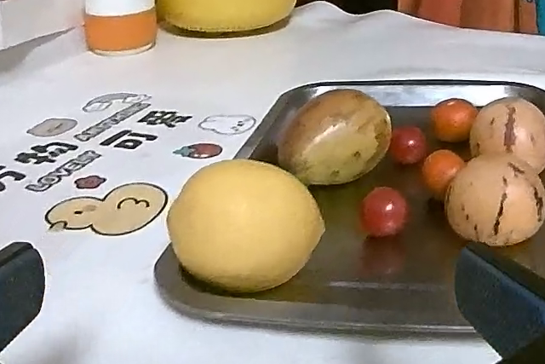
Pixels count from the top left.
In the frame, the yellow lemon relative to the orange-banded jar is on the right.
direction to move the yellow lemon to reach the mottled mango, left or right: right
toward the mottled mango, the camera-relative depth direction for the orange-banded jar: closer
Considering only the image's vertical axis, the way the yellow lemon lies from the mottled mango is down.
